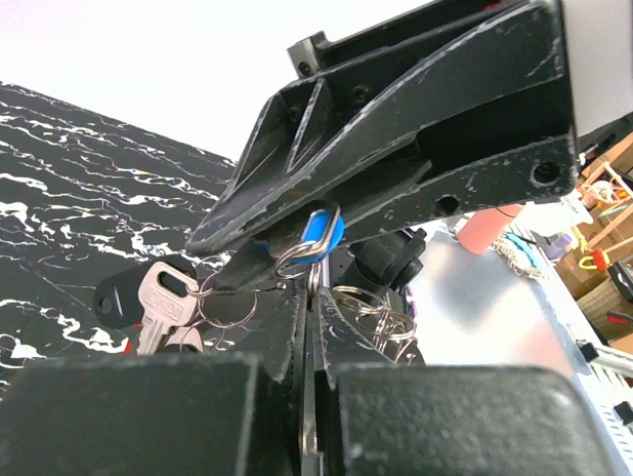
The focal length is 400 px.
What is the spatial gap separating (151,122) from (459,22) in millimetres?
671

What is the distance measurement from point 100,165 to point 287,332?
0.565m

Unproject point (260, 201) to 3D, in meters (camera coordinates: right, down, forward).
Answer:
(-0.018, -0.012, 0.129)

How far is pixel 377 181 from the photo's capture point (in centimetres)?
14.6

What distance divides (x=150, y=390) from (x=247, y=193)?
0.342ft

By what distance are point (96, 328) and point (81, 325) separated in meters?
0.014

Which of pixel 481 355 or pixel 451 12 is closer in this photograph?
pixel 451 12

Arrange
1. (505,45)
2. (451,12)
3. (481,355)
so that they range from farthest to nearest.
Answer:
(481,355) > (451,12) > (505,45)

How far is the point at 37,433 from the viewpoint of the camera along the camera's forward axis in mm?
31

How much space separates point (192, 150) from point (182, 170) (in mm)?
66

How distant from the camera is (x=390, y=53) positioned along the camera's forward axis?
0.131m

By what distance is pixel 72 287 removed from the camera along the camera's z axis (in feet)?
1.354

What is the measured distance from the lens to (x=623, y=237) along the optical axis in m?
2.793

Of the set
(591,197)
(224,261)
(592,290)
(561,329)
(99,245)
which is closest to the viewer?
(99,245)

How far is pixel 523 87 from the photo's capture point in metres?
0.115

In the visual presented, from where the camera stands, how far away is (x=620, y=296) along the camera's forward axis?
2.261 meters

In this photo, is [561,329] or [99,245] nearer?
[99,245]

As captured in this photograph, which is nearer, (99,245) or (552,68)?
(552,68)

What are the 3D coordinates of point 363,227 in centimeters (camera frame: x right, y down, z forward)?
(1.8, -0.4, 15.1)

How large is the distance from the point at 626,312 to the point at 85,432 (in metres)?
2.823

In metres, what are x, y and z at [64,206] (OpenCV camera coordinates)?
(-0.308, -0.038, 0.484)

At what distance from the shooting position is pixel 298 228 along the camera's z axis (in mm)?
141

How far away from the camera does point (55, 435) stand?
0.100 feet
